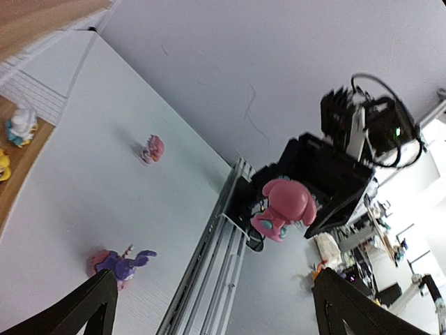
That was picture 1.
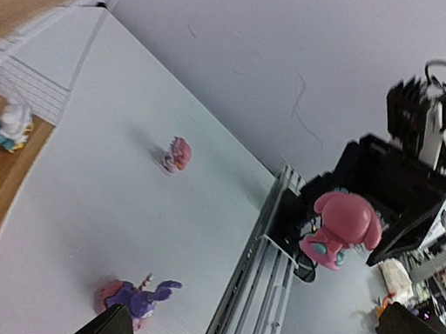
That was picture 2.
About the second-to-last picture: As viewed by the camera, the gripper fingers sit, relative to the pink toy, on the left.
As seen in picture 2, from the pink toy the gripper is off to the left.
